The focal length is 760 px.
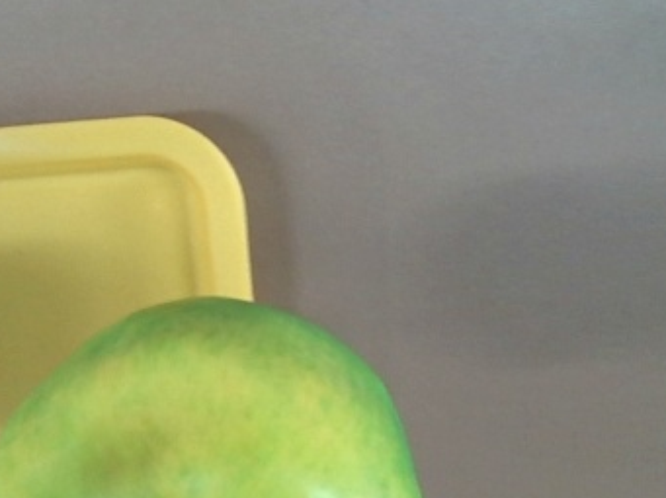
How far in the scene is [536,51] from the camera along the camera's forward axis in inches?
12.06

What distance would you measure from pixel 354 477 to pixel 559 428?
259mm

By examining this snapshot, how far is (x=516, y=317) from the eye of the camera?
33.7 cm

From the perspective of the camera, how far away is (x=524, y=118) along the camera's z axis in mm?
313

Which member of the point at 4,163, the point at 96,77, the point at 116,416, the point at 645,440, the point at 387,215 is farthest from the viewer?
the point at 645,440

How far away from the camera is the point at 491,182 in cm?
32.0

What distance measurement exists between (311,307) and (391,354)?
42mm

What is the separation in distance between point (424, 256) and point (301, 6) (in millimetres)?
114

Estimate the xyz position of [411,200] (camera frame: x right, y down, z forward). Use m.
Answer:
(0.032, -0.020, 0.319)

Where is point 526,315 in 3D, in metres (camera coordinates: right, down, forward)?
(0.083, 0.029, 0.337)

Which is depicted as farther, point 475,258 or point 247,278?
point 475,258

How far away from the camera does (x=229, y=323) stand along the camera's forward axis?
133 millimetres

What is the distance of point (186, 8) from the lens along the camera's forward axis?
0.958 feet

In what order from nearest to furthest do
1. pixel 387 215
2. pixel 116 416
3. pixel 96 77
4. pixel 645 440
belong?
pixel 116 416 < pixel 96 77 < pixel 387 215 < pixel 645 440

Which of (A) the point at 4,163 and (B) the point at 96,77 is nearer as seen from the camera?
(A) the point at 4,163

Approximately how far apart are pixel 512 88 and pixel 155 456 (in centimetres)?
24.0

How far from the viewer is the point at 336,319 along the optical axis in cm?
33.2

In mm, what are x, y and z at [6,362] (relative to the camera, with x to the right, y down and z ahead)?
(-145, 50, 324)

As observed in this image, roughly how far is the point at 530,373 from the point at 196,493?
0.845 ft

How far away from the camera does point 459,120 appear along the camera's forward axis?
1.023 ft

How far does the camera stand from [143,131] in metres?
0.274

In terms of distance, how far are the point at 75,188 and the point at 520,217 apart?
0.609 feet

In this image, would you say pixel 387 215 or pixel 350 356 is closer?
pixel 350 356
